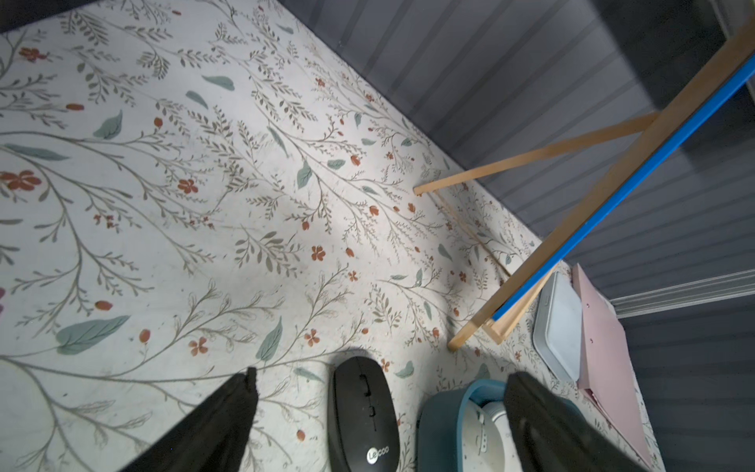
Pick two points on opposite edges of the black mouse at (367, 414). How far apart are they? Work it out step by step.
Physical size ≈ 5.8 cm
Edge pixels: (328, 414), (394, 414)
Size in pixels = 394 - 328 = 66 px
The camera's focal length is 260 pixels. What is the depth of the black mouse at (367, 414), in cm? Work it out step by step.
Distance = focal length × physical size / size in pixels = 260 × 5.8 / 66 = 22.8 cm
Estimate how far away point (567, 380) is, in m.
0.428
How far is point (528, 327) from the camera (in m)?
0.453
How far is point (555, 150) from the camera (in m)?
0.284
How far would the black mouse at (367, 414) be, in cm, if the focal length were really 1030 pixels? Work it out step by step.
Distance = focal length × physical size / size in pixels = 1030 × 5.8 / 66 = 90.5 cm
